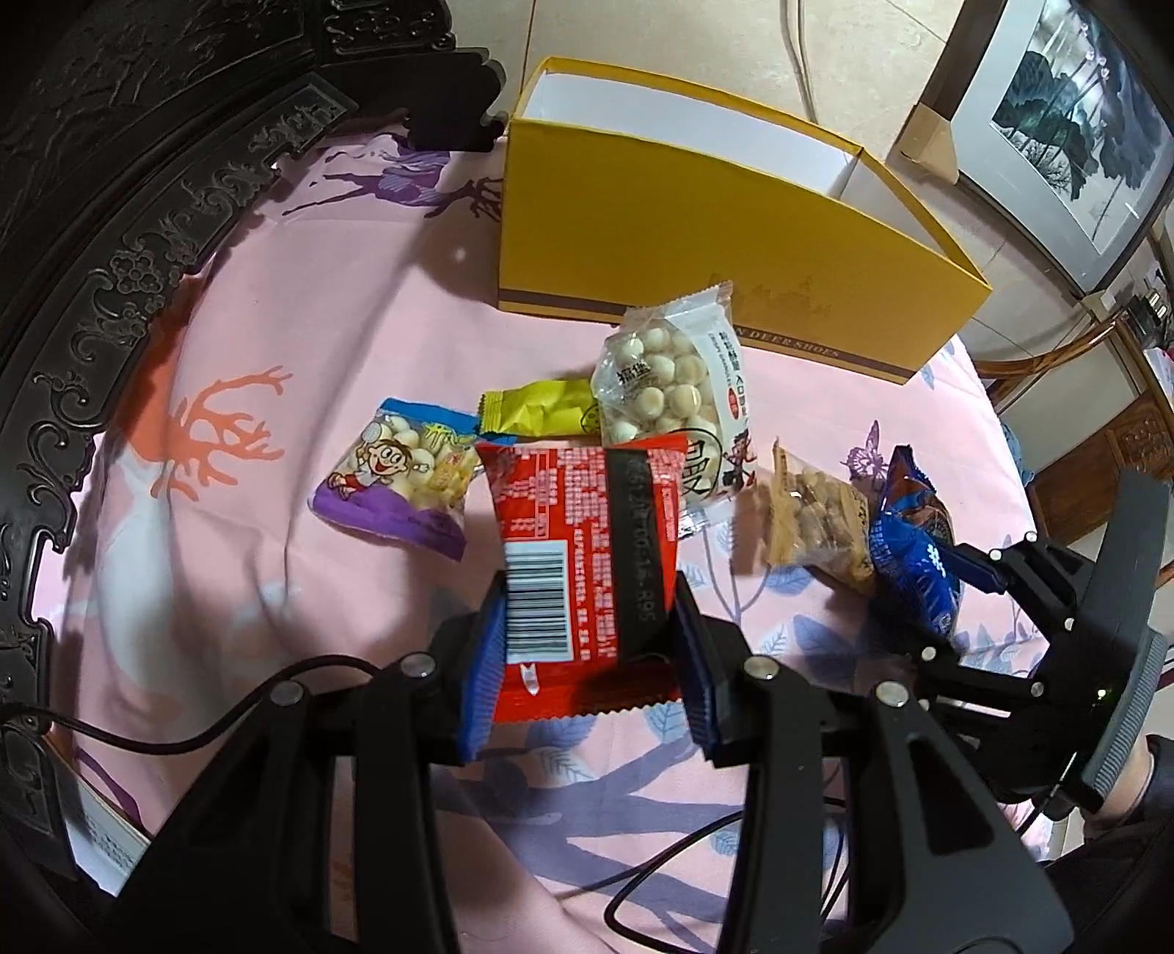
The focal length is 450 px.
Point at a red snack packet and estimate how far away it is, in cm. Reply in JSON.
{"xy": [585, 518], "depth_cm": 11.2}
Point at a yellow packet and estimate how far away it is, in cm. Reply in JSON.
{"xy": [544, 409], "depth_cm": 20.5}
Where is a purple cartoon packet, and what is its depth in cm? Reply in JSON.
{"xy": [401, 481], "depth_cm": 17.2}
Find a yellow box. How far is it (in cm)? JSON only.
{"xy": [646, 187], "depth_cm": 18.1}
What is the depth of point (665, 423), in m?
0.184
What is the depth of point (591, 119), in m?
0.317
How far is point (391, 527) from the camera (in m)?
0.165
